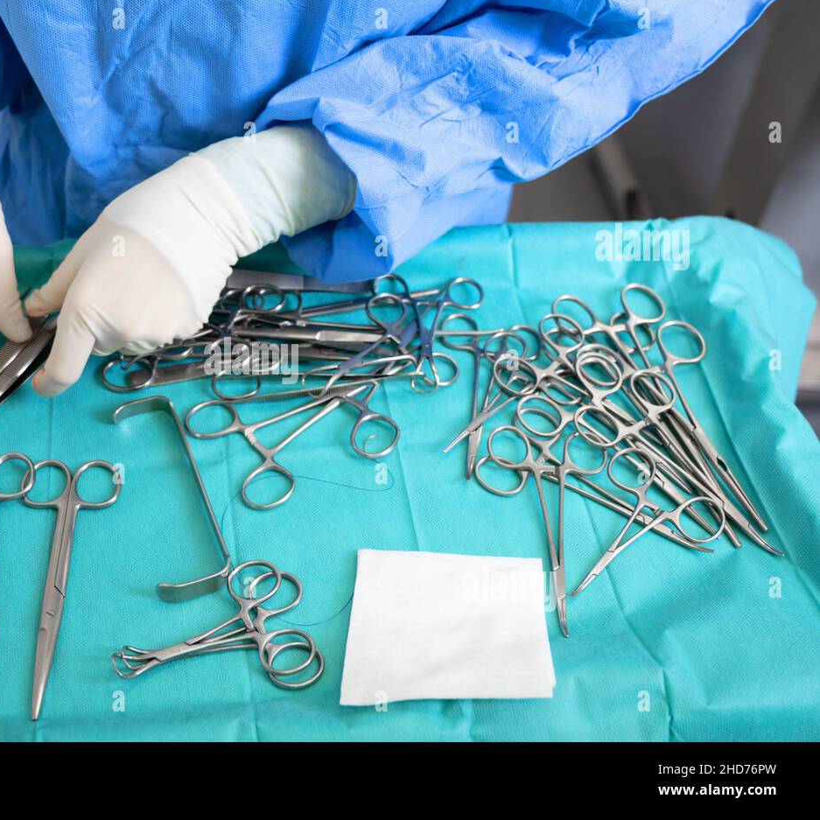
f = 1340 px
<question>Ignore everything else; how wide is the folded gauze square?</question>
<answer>115 mm.</answer>
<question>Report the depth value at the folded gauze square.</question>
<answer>789 mm.</answer>
